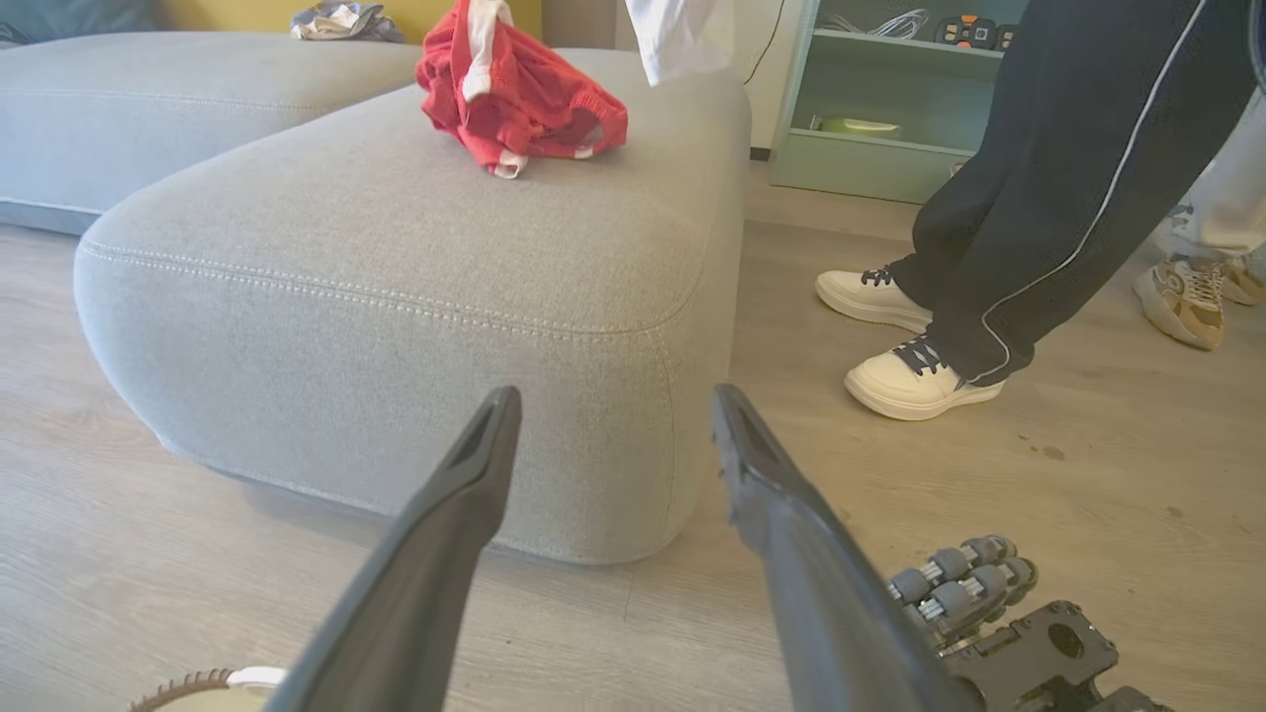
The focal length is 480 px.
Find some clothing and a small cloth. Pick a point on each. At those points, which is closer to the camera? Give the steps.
Clothing: pixel (516, 102), depth ~ 38.9 cm
Small cloth: pixel (367, 26), depth ~ 92.2 cm
Compare the depths: 38.9 < 92.2
Closer to the camera: clothing
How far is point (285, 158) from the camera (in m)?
0.425
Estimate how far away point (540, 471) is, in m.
0.344
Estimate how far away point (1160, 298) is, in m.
0.997
